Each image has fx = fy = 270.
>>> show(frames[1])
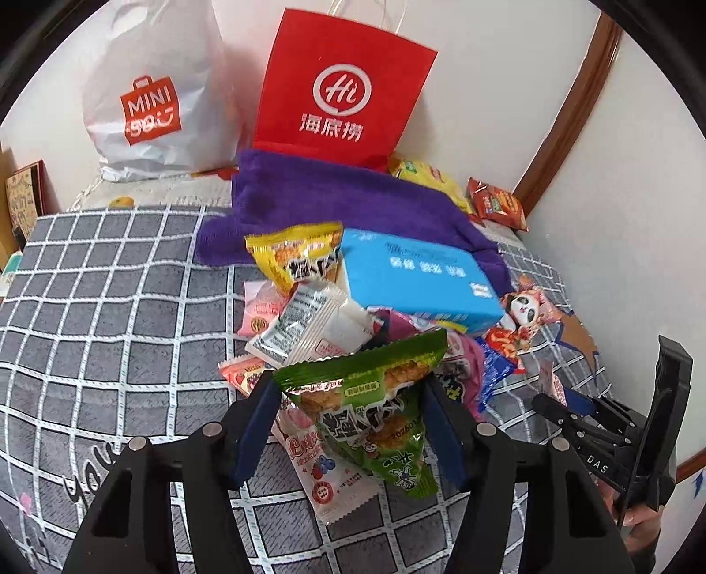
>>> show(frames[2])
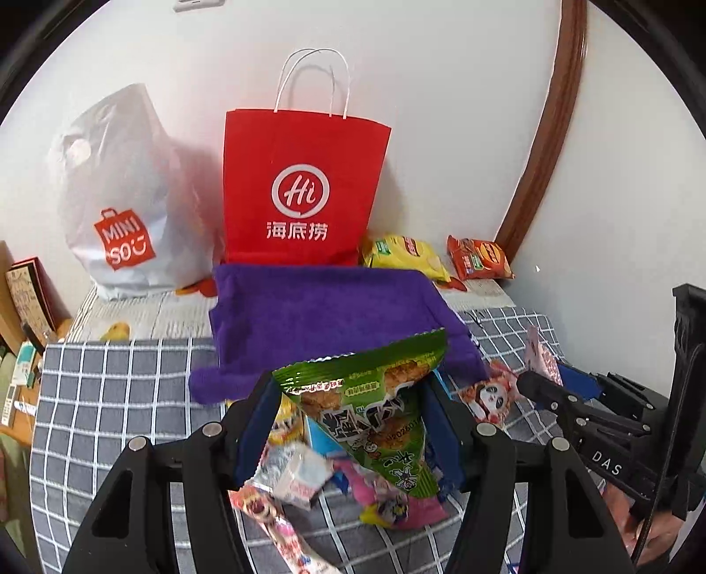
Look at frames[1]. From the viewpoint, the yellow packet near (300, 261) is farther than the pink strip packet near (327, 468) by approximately 5 centimetres.
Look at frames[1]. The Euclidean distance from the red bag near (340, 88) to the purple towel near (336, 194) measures 17 centimetres.
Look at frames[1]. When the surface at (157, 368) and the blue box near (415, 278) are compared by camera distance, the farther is the blue box near (415, 278).
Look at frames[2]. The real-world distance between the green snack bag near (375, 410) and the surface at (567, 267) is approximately 67 centimetres.
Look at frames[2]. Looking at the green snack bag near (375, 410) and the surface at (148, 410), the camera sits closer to the green snack bag near (375, 410).
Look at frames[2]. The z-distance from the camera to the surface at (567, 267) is 50 centimetres.
